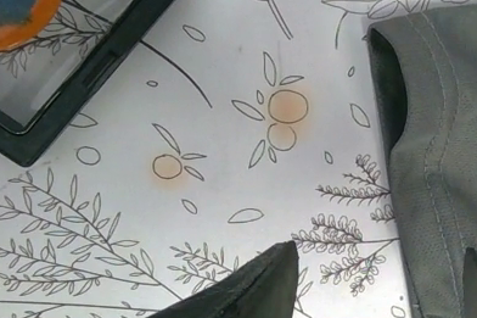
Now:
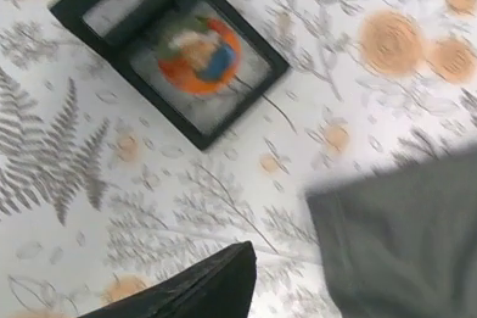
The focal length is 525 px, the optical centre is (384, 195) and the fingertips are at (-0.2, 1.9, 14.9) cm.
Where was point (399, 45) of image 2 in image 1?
out of view
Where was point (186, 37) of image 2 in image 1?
out of view
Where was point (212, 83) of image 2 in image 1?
[12, 25]
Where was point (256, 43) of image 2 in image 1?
out of view
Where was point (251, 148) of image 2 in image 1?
[127, 141]
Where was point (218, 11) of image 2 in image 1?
out of view
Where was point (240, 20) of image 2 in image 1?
out of view
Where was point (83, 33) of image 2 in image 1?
out of view
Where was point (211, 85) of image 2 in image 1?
[10, 30]
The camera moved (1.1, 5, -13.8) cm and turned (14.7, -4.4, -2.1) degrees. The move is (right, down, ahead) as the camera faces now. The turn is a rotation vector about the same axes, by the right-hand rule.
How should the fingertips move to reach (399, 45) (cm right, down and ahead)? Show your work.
In image 1: out of view, so can't triangulate
Depth by eye ≈ 32.0 cm
Right of the camera = (x - centre x) * depth / focal length = (399 - 384) * 32.0 / 525 = 0.9 cm
Down from the camera = (y - centre y) * depth / focal length = (45 - 195) * 32.0 / 525 = -9.1 cm
From the fingertips = (right, down, depth) - fingertips = (0.9, -9.1, 32.0) - (-0.2, 1.9, 14.9) = (1.1, -11.0, 17.1) cm
Would the fingertips close on that exact spot? no
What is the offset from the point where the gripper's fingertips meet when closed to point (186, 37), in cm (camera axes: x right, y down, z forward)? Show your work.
In image 1: out of view, so can't triangulate
Depth by eye ≈ 28.1 cm
Right of the camera ≈ -10.7 cm
Down from the camera ≈ -8.6 cm
From the fingertips = (right, down, depth) - fingertips = (-10.7, -8.6, 28.1) - (-0.2, 1.9, 14.9) = (-10.5, -10.5, 13.2) cm
Would the fingertips close on that exact spot? no
